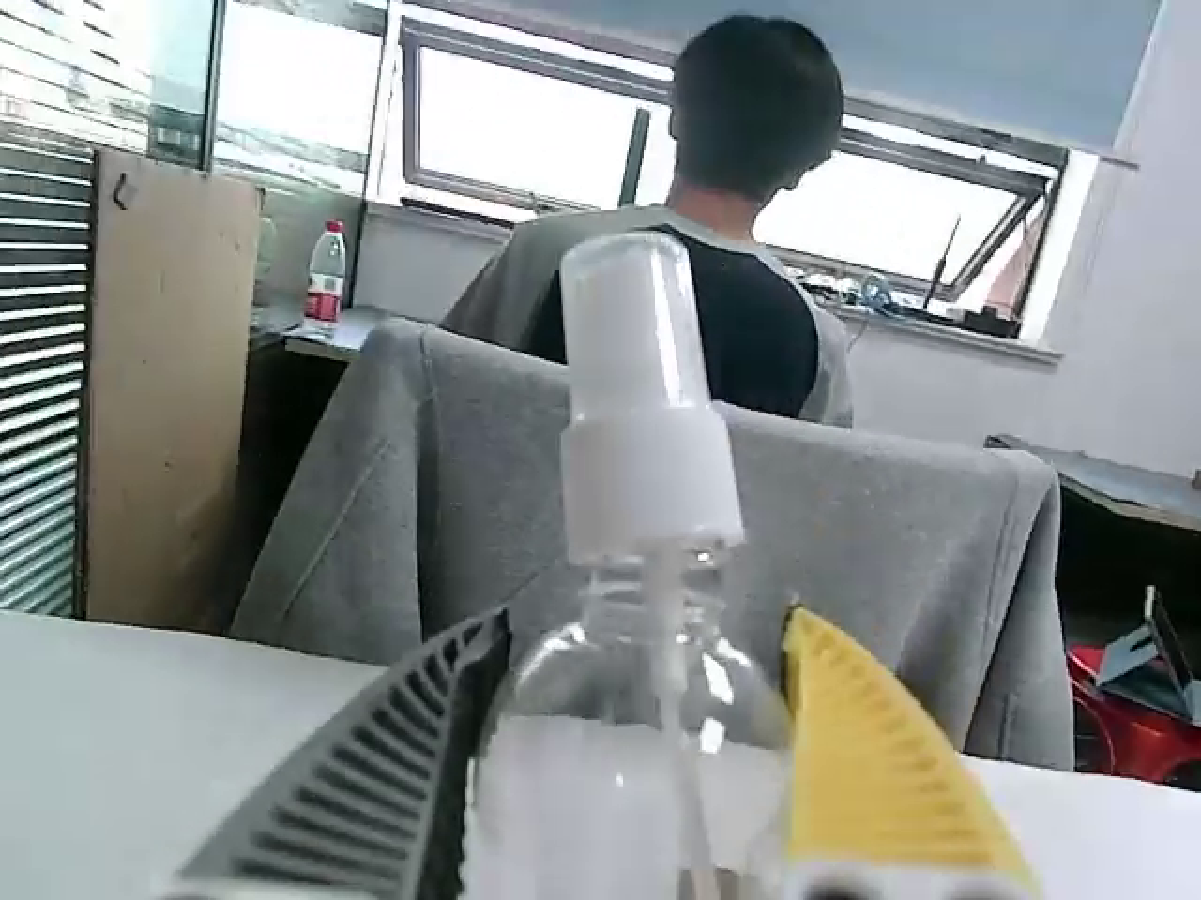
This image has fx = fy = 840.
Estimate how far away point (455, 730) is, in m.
0.101
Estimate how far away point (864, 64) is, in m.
2.087
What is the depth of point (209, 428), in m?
1.225
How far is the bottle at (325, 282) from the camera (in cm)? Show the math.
Real size ≈ 20.6 cm
Edges: (320, 335), (333, 220)
Size in pixels = √((333 - 320)² + (335 - 220)²) = 116 px
Distance from the camera = focal length · real size / size in pixels = 840 · 20.6 / 116 = 149.2 cm
